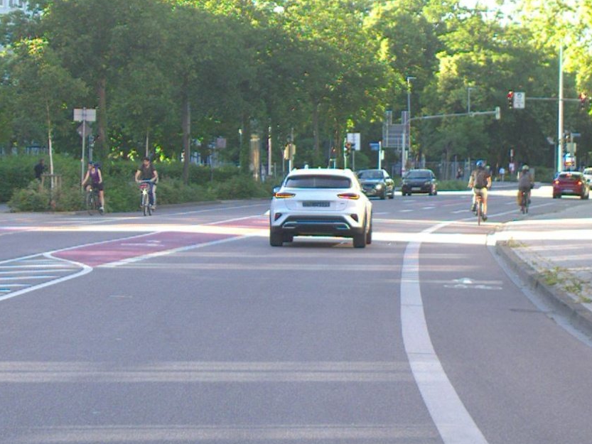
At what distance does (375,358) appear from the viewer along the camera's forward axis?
2020cm

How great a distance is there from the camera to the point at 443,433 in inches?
572

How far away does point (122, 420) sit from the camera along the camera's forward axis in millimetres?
14354

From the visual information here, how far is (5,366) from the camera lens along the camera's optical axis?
17.7 m

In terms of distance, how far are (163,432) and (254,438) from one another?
52 cm

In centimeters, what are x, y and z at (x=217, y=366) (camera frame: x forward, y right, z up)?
(1847, -60, -109)

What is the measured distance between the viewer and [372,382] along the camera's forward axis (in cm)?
1792

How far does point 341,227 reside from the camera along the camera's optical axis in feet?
148

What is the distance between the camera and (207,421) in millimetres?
14617

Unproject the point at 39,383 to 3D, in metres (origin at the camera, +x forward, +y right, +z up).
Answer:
(16.53, -1.74, -1.10)

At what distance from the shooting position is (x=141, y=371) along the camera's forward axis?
58.7 ft

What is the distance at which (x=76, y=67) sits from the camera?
79.0m

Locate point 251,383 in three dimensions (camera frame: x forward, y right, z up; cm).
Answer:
(1718, -31, -113)
